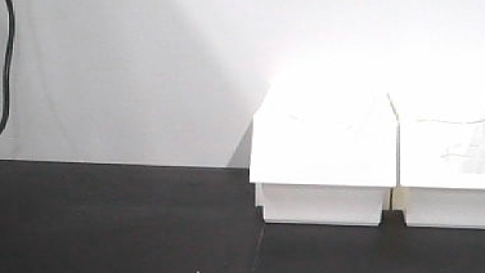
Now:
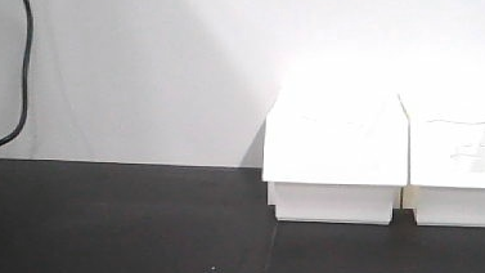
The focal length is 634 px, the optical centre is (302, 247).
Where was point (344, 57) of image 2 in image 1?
[332, 55]
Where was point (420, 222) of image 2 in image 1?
[409, 223]
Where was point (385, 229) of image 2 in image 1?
[374, 231]
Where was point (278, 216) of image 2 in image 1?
[265, 218]
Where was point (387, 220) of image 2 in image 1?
[377, 222]
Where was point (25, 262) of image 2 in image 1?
[4, 266]
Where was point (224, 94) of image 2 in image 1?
[211, 93]
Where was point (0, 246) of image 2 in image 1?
out of view
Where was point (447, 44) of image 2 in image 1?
[436, 42]
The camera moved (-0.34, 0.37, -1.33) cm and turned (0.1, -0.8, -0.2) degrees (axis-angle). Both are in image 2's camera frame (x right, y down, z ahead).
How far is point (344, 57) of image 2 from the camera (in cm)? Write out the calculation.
Same point in image 1: (332, 55)
Lens distortion: small
Corrected for the turn = (332, 55) rotated by (-0.1, 0.8, 0.2) degrees = (342, 56)
Shift in x = 342 − 344 = -2 px, too small to triangulate
Depth ≈ 83.9 cm
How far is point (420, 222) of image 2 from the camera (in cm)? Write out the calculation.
Same point in image 1: (409, 223)
Lens distortion: small
Corrected for the turn = (409, 223) rotated by (-0.1, 0.8, 0.2) degrees = (418, 224)
Shift in x = 418 − 420 = -2 px, too small to triangulate
Depth ≈ 70.9 cm
